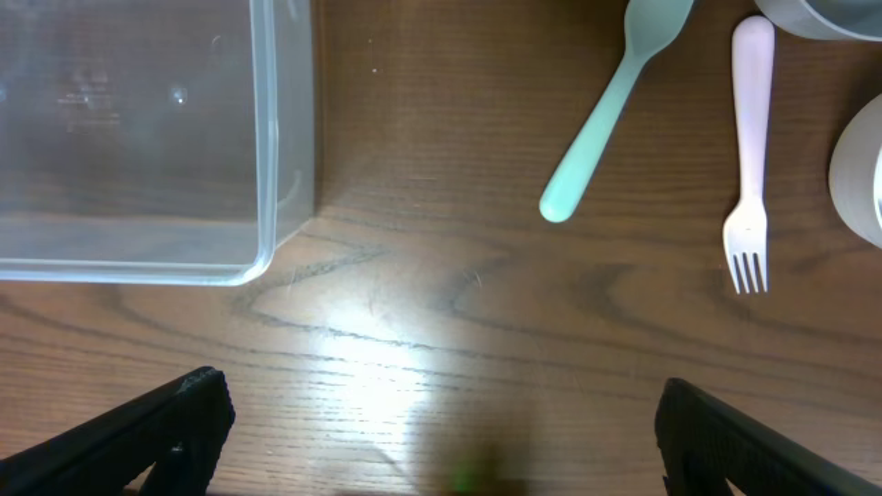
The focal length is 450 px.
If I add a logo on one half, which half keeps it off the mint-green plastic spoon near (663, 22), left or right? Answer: Left
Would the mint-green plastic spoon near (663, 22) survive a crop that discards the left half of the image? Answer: Yes
